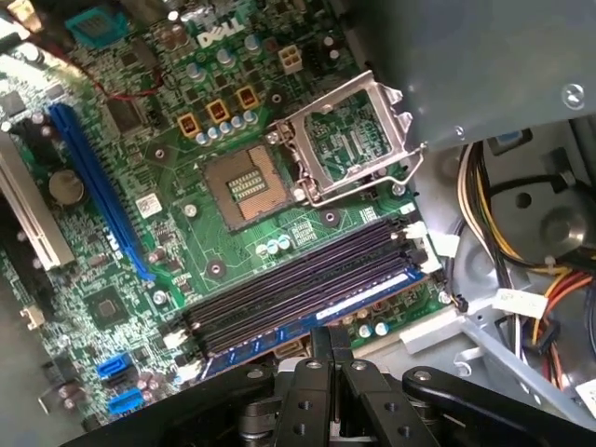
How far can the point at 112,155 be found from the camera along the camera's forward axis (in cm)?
21.3

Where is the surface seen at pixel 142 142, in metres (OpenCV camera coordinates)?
(-0.090, -0.049, 0.212)

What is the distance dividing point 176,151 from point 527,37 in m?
0.18

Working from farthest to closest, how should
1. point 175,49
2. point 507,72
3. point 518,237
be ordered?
point 518,237 > point 175,49 > point 507,72

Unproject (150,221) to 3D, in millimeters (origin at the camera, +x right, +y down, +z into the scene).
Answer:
(-88, -4, 218)

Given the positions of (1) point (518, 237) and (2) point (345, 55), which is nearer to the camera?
(2) point (345, 55)

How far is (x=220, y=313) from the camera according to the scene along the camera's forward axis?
217mm

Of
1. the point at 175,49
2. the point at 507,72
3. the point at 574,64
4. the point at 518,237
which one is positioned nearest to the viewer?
the point at 574,64

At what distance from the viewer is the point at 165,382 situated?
228 mm

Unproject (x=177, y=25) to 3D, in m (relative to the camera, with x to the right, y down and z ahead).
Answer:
(-0.068, -0.113, 0.205)

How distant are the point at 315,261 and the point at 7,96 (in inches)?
7.86

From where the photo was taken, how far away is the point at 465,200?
0.696ft

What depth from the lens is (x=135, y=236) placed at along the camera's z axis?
215 millimetres

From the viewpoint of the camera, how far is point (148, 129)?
0.693 feet

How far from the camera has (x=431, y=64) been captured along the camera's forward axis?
14.5 cm

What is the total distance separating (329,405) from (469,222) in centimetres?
16.7

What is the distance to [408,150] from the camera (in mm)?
190

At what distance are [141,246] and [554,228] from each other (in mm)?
255

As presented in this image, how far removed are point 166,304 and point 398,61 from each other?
186 mm

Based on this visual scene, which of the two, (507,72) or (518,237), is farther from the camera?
(518,237)

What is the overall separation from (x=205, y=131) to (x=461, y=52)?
0.14 meters

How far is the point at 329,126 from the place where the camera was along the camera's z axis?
8.34 inches
